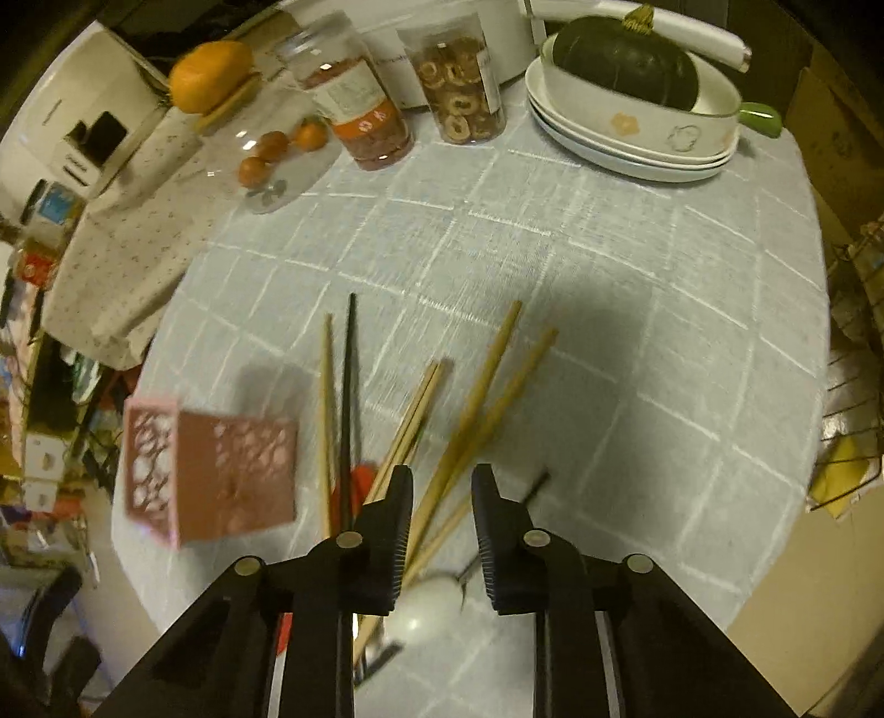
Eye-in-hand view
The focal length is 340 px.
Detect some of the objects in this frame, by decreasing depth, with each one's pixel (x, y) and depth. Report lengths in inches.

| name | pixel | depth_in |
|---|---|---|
| orange fruit | [312, 135] | 10.3 |
| orange fruit | [253, 172] | 9.8 |
| orange fruit | [271, 146] | 9.4 |
| wooden chopstick | [326, 390] | 8.3 |
| wooden chopstick | [345, 515] | 7.2 |
| white plate | [616, 164] | 6.6 |
| pink plastic basket | [189, 476] | 4.9 |

